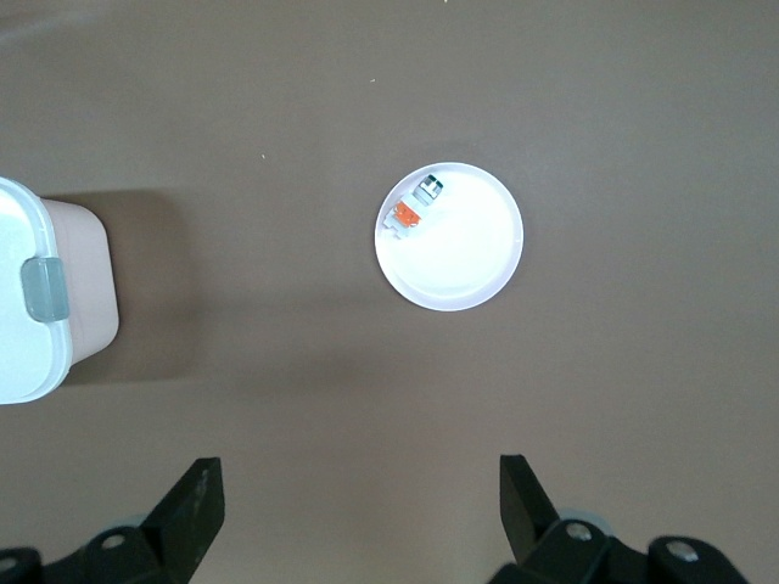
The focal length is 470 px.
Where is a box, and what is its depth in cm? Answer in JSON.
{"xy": [38, 293], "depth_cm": 47.5}
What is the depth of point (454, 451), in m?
0.64
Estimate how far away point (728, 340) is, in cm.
60.6
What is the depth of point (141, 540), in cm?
10.6
